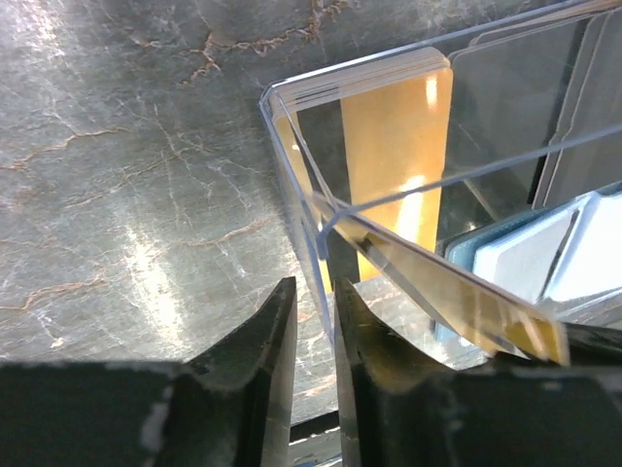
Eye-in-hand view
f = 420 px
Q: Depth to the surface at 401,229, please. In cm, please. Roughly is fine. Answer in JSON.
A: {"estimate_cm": 17}
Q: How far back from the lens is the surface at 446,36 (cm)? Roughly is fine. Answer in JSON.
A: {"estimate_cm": 13}
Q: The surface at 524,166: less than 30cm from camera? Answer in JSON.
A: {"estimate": true}
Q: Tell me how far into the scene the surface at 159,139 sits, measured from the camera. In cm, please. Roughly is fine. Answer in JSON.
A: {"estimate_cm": 13}
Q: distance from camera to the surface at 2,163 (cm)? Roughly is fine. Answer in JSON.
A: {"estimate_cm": 12}
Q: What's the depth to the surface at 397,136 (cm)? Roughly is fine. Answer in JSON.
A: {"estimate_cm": 13}
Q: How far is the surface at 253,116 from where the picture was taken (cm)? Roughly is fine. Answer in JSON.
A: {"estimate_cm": 13}
